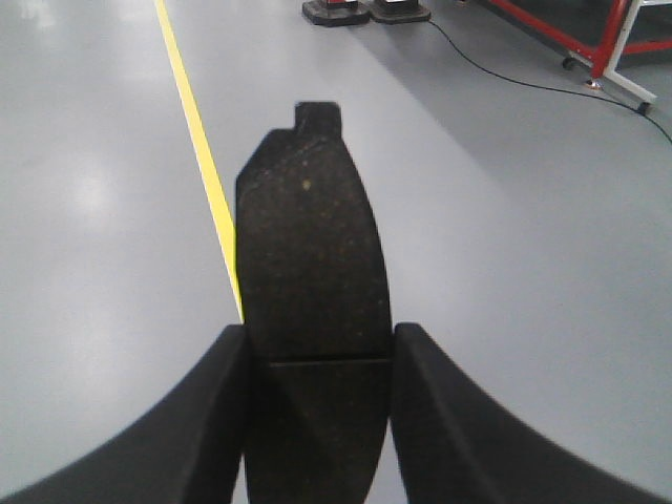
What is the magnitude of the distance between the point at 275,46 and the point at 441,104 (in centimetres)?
102.5

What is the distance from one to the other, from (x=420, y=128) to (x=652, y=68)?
4.830 ft

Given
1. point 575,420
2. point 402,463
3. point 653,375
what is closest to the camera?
point 402,463

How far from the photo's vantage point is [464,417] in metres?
0.09

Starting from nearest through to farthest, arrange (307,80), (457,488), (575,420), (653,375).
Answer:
1. (457,488)
2. (575,420)
3. (653,375)
4. (307,80)

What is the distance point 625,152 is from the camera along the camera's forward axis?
2.10 metres

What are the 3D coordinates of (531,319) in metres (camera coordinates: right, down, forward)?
(0.569, 0.247, 1.415)

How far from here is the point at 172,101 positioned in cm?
231.1

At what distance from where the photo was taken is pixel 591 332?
4.556 ft

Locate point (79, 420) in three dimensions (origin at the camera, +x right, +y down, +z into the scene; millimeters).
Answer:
(-540, 425, 1157)

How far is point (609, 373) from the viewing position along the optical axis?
1.29 meters

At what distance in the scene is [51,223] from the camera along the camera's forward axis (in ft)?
5.45

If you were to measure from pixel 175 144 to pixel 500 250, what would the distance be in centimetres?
127.0

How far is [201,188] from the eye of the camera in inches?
71.71

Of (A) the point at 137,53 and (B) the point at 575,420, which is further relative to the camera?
(A) the point at 137,53

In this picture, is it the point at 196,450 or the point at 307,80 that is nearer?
the point at 196,450

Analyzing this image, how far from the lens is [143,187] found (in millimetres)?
1815

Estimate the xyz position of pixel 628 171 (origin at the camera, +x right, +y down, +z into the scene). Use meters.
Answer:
(1.174, -0.221, 2.000)

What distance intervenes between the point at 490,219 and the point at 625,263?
415mm

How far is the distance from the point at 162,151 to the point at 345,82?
1.00 metres

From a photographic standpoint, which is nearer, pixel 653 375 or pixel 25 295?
pixel 653 375

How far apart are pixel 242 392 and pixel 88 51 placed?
3.02 metres

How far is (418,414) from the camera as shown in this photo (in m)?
0.10
